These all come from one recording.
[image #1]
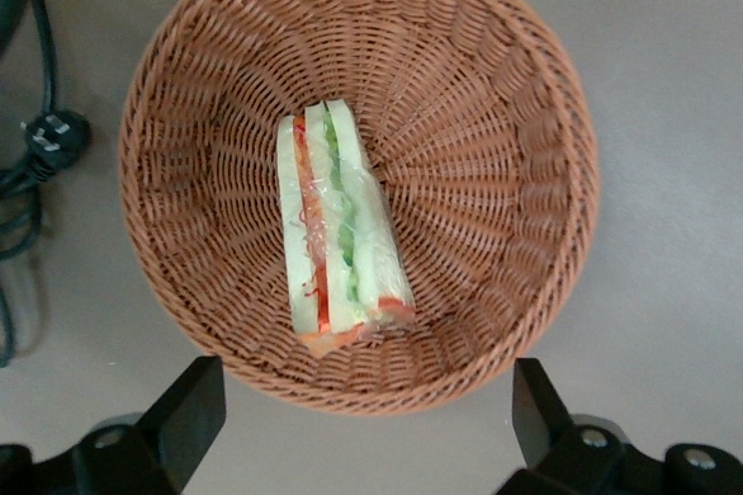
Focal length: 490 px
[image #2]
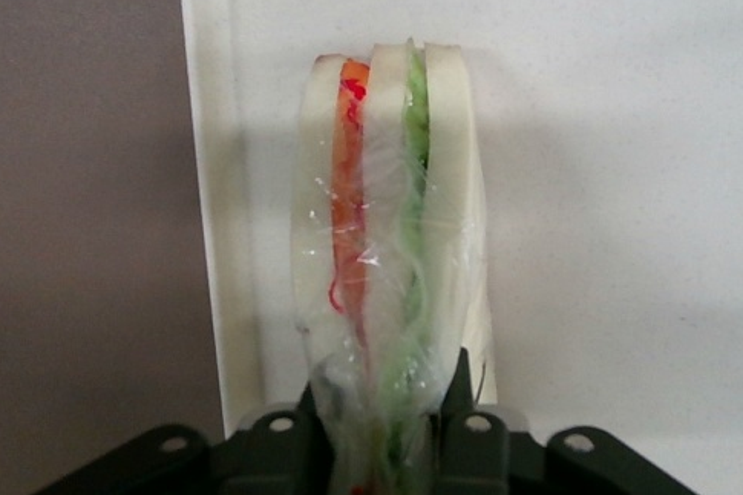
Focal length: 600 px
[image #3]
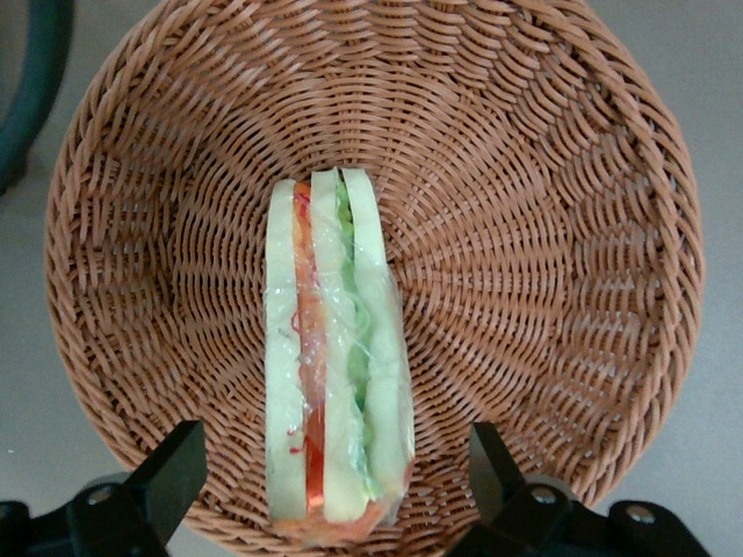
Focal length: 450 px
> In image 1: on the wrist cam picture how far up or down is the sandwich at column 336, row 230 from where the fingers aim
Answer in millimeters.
25 millimeters up
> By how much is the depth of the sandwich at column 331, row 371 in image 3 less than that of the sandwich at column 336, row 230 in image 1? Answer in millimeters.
100 millimeters
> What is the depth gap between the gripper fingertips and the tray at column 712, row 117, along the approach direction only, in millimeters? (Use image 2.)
Around 30 millimeters
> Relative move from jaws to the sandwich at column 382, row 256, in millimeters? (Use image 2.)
1 millimeter to the left, 41 millimeters up, 23 millimeters back
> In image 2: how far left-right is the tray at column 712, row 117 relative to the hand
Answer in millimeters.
96 millimeters to the right
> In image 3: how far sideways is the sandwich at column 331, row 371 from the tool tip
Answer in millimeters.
3 millimeters to the left
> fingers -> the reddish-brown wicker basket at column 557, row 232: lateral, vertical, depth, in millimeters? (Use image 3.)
105 millimeters to the right, 67 millimeters up, 74 millimeters forward
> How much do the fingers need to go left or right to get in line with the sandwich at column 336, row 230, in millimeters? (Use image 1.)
25 millimeters to the left
